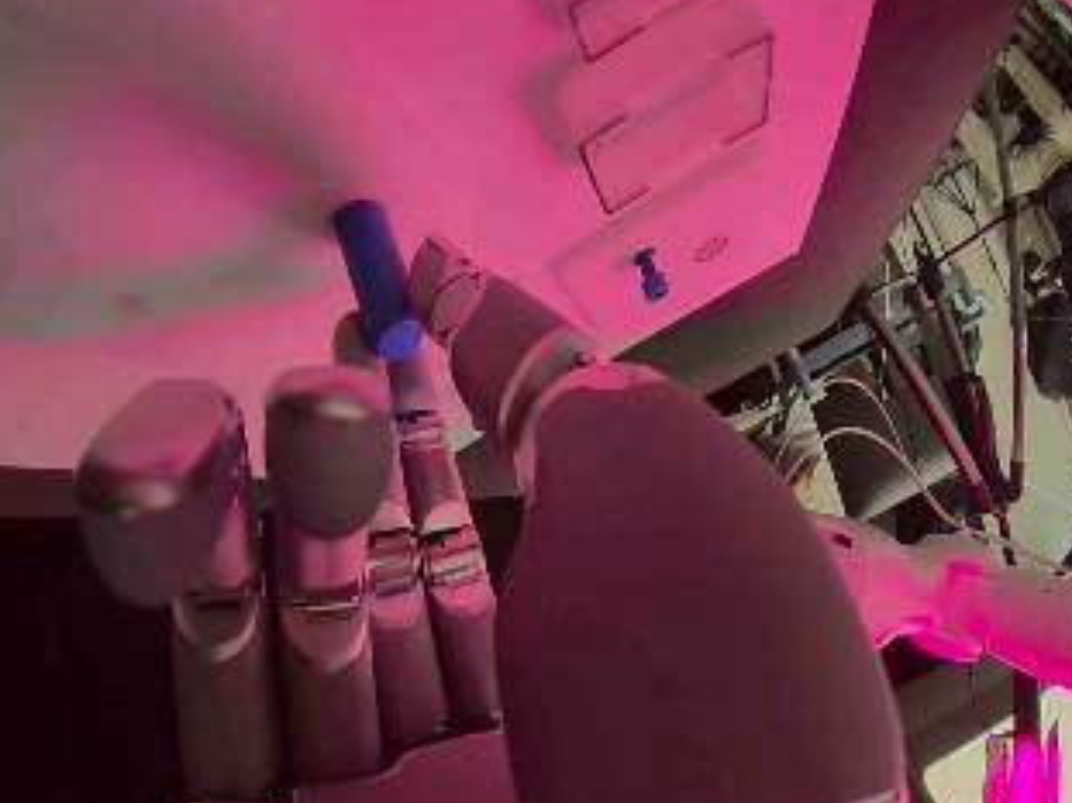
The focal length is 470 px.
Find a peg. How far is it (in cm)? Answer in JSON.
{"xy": [373, 273], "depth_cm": 12.1}
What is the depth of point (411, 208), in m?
0.148
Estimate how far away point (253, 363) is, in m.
0.174
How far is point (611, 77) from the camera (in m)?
0.111
